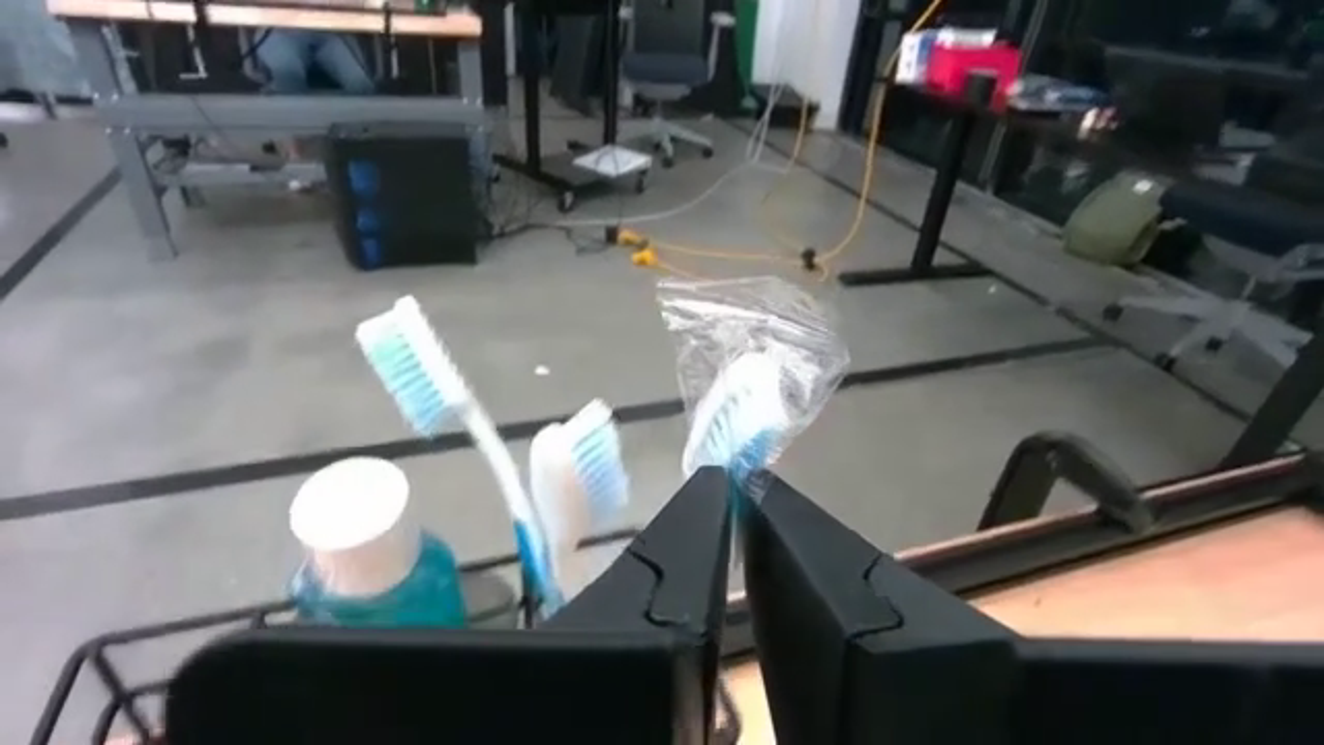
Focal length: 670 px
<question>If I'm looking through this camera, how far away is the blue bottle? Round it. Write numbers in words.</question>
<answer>Fourteen centimetres.</answer>
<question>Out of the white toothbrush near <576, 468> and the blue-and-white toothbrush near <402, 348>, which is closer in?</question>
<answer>The white toothbrush.</answer>
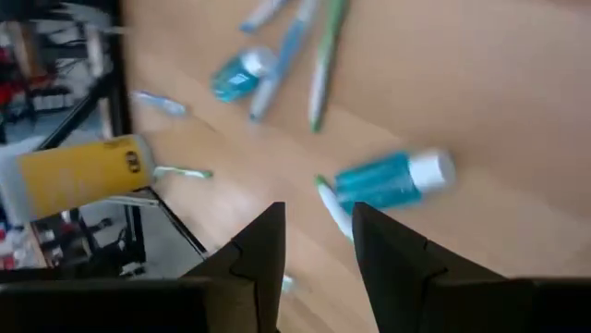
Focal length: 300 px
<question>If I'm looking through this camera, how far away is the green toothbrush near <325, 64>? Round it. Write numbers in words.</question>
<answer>Twenty-four centimetres.</answer>
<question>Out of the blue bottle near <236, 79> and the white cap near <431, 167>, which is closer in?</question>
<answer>The white cap.</answer>
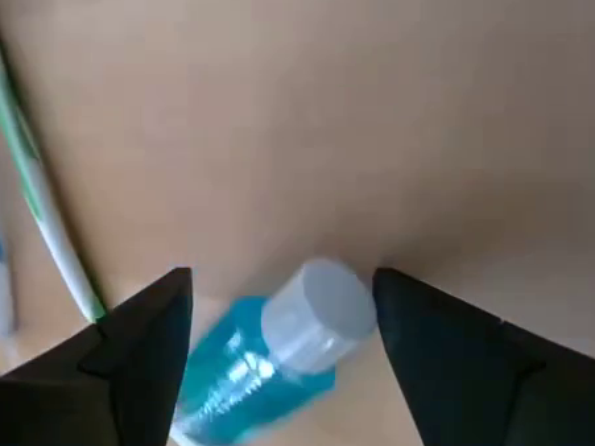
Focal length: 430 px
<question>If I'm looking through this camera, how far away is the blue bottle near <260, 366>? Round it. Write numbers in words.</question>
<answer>Eleven centimetres.</answer>
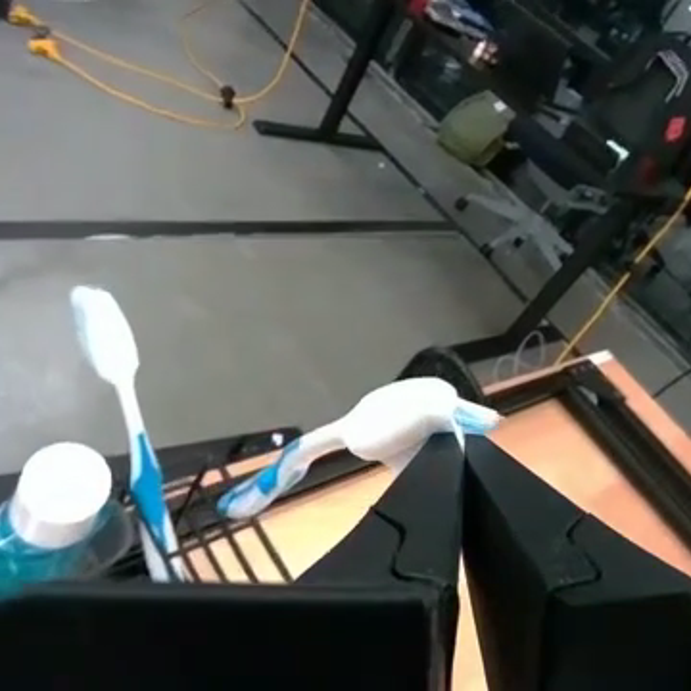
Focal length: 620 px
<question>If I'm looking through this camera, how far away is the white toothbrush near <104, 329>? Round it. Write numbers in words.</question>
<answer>Nineteen centimetres.</answer>
